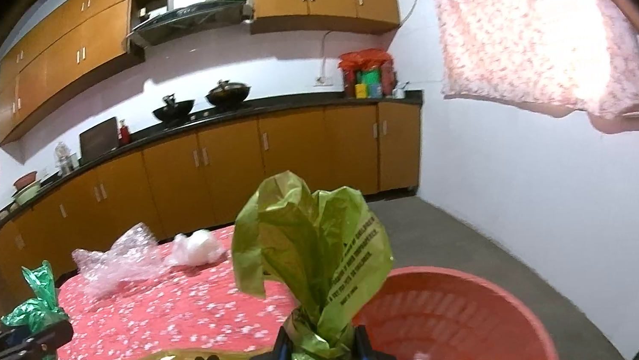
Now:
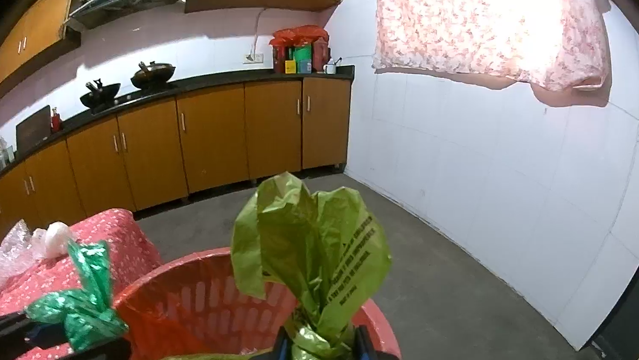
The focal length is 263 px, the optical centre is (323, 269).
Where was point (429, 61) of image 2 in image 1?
[497, 89]
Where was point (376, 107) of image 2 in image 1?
[447, 132]
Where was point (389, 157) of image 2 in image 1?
[463, 181]
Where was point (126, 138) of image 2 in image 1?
[207, 153]
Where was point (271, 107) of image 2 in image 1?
[350, 131]
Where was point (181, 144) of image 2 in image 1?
[264, 162]
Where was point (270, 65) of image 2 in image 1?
[340, 88]
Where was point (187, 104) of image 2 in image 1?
[268, 124]
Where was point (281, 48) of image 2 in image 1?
[350, 72]
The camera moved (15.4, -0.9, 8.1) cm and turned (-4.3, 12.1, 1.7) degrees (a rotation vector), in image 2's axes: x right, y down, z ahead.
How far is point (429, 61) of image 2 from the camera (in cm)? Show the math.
In image 1: (497, 89)
Lens distortion: too large to triangulate
Depth by eye ≈ 90.7 cm
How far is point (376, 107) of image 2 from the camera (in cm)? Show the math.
In image 1: (447, 132)
Lens distortion: too large to triangulate
Depth by eye ≈ 141.0 cm
